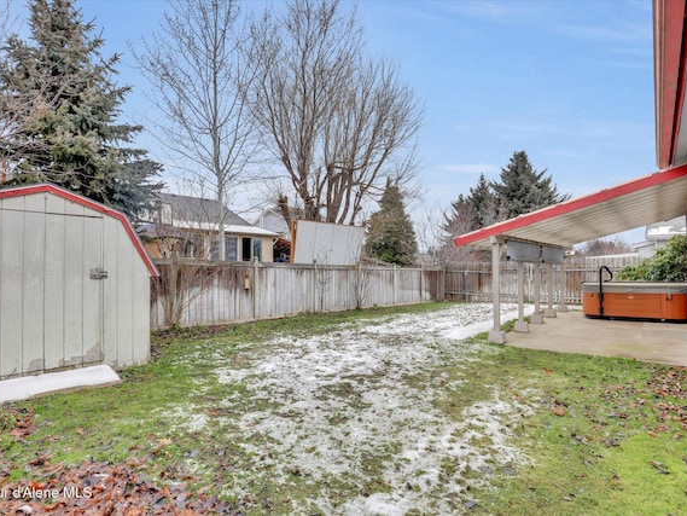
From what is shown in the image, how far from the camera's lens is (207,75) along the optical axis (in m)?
10.8

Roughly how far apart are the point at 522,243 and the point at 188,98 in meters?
9.77

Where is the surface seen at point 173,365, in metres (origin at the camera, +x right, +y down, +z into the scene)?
(-2.38, 1.50, 5.31)

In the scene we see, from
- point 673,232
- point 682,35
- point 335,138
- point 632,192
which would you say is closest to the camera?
point 682,35

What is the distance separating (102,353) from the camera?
484 cm

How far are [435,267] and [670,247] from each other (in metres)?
7.70

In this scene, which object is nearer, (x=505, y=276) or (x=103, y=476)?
(x=103, y=476)

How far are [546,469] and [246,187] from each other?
11.4 m

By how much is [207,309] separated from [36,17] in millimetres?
6839

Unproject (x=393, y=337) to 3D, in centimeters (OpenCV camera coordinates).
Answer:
(100, 159, 745)

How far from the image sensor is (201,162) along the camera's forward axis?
36.7 feet

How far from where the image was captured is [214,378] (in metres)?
4.68

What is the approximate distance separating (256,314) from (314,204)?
579 cm

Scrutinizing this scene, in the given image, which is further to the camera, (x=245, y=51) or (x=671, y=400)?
(x=245, y=51)

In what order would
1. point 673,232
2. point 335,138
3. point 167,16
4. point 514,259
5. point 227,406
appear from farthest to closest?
point 673,232 → point 335,138 → point 167,16 → point 514,259 → point 227,406

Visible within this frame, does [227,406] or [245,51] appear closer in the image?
[227,406]

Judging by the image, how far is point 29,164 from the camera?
6.97 metres

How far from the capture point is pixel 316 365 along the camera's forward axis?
5.35 m

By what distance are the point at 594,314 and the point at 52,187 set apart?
11.5 m

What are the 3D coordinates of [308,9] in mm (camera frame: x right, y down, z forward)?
(-1192, -8584, 12928)

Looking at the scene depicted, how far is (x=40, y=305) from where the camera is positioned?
14.2 ft

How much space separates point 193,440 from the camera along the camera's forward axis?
9.90 feet

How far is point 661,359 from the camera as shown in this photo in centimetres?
541
